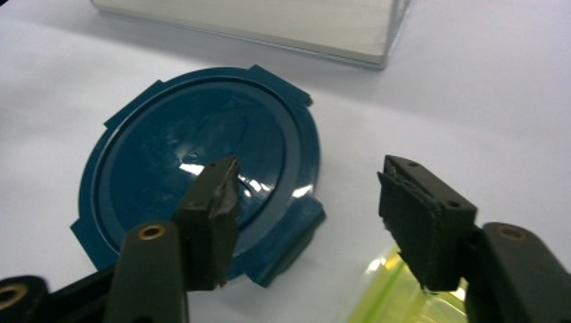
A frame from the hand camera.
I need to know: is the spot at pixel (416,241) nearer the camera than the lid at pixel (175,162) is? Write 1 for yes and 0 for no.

1

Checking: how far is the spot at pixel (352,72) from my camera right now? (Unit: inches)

approximately 11.0 in

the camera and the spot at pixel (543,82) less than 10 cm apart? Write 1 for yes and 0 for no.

0

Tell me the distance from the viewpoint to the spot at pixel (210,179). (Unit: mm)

approximately 87 mm

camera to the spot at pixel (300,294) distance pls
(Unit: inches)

approximately 7.7 in

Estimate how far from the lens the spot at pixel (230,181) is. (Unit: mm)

approximately 95 mm

